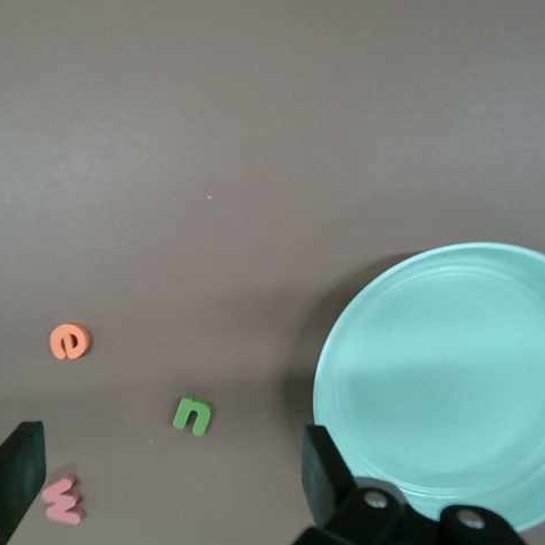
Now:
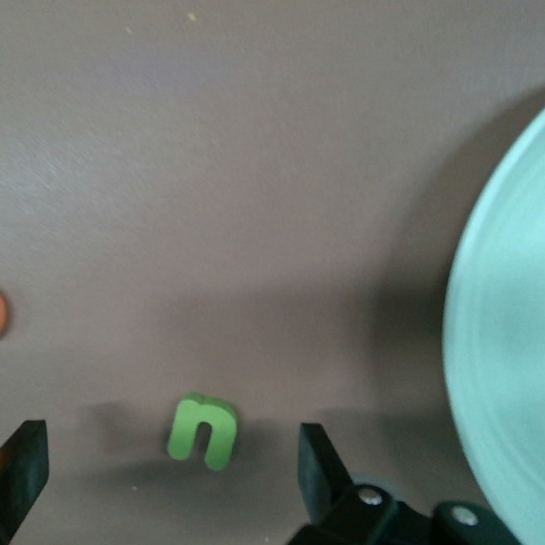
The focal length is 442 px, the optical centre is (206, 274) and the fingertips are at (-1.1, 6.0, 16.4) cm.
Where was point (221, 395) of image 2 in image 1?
[204, 397]
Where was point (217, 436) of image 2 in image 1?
[200, 418]
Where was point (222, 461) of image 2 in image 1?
[201, 431]
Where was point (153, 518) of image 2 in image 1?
[160, 459]
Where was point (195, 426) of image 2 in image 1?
[188, 412]
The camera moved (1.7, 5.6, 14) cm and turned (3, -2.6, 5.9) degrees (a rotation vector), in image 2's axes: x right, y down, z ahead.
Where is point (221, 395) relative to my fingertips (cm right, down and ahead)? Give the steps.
Match in image 1: (204, 397)
Lens distortion: small
Without the rotation = (204, 397) rotated by (-3, 2.6, -5.9) degrees = (238, 421)
Parallax in y = 421 - 395 = 26 px
Pixels from centre = 421 - 274 = 147 px
Depth = (focal length · move down - pixels from centre · move ahead) / parallax = (442 · 5.6 - 147 · 14) / 26 = (2475.2 - 2058) / 26 = 417.2 / 26 = 16.0 cm
Right of the camera = (x - centre x) · depth / focal length = (221 - 206) · 16.0 / 442 = 0.5 cm
Down from the camera = (y - centre y) · depth / focal length = (395 - 274) · 16.0 / 442 = 4.4 cm
From the fingertips = (right, down, depth) - fingertips = (0.5, 4.4, 16.0) - (-1.1, 6.0, 16.4) = (1.6, -1.6, -0.4) cm
Is that point where the fingertips would close? maybe
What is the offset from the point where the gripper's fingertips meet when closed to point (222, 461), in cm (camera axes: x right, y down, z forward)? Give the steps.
Match in image 1: (201, 431)
Lens distortion: small
Without the rotation = (201, 431) rotated by (-3, 2.6, -5.9) degrees = (239, 456)
Parallax in x = 239 - 222 = 17 px
Pixels from centre = 239 - 206 = 33 px
Depth = (focal length · move right - pixels from centre · move ahead) / parallax = (442 · 1.7 - 33 · 14) / 17 = (751.4 - 462) / 17 = 289.4 / 17 = 17.0 cm
Right of the camera = (x - centre x) · depth / focal length = (222 - 206) · 17.0 / 442 = 0.6 cm
Down from the camera = (y - centre y) · depth / focal length = (461 - 274) · 17.0 / 442 = 7.2 cm
From the fingertips = (right, down, depth) - fingertips = (0.6, 7.2, 17.0) - (-1.1, 6.0, 16.4) = (1.7, 1.2, 0.6) cm
Is that point where the fingertips would close? maybe
